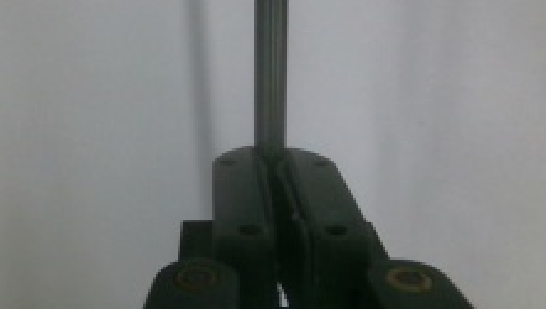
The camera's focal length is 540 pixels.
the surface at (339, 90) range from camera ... 17.5 centimetres.
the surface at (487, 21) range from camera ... 17.7 centimetres.
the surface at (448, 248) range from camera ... 17.7 centimetres.
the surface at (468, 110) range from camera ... 17.7 centimetres.
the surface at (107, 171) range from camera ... 17.2 centimetres.
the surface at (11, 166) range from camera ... 17.1 centimetres.
